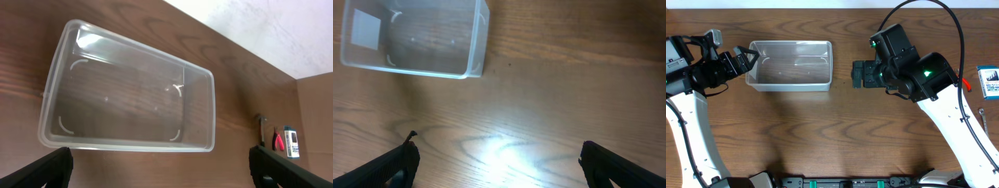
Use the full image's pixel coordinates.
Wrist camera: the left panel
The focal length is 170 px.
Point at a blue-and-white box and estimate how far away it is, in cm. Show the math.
Pixel: (291, 142)
Edges: (289, 126), (293, 158)
Size in pixels = √((293 − 289)² + (158 − 126)²) = 32 px
Real size ≈ 14.1 cm
Depth = focal length × real size / size in pixels = 170 × 14.1 / 32 = 74.9 cm
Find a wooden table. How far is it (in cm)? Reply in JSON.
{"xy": [244, 94], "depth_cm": 66.0}
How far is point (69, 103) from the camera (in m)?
0.314
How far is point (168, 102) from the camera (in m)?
0.443
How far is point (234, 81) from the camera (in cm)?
63.6
